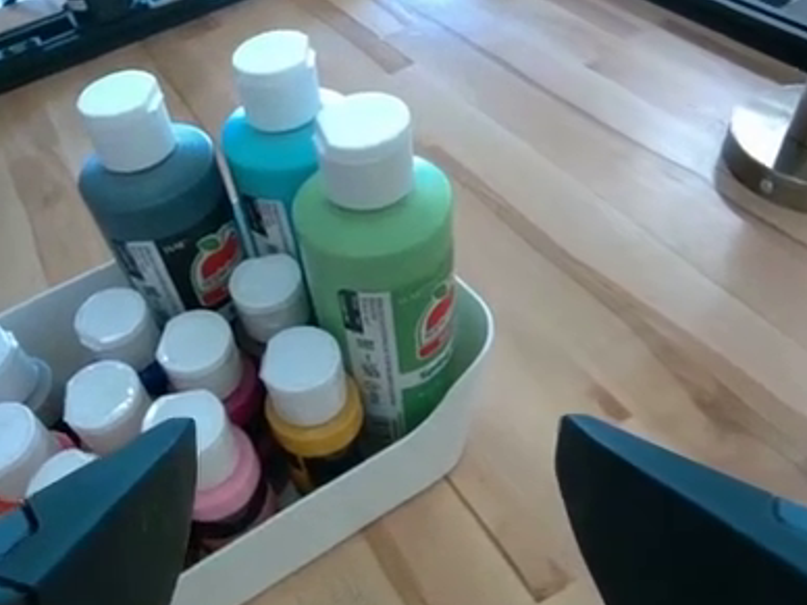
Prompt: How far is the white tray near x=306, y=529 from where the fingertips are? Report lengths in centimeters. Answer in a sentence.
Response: That's about 15.7 centimetres.

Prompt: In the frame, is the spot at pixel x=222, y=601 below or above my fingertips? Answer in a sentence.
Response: The spot at pixel x=222, y=601 appears below the fingertips in the frame.

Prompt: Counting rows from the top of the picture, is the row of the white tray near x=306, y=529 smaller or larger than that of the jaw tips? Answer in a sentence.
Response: The row number is larger for the white tray near x=306, y=529.

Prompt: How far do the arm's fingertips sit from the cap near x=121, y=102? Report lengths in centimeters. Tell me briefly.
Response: About 16.0 centimetres from the cap near x=121, y=102.

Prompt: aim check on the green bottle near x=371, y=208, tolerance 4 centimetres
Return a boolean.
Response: true

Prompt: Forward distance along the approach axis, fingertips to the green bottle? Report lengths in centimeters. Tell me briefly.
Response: Around 10.0 centimetres to go.

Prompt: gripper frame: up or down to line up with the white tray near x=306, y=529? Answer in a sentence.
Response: To aim directly at the white tray near x=306, y=529, the end effector must shift, in its own frame, down.

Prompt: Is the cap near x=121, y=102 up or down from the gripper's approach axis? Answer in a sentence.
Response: In the gripper's own frame, the vertical direction toward the cap near x=121, y=102 is up.

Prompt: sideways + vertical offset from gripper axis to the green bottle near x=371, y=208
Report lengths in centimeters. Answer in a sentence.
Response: Move the gripper 0.1 centimetres right and 2.1 centimetres up.

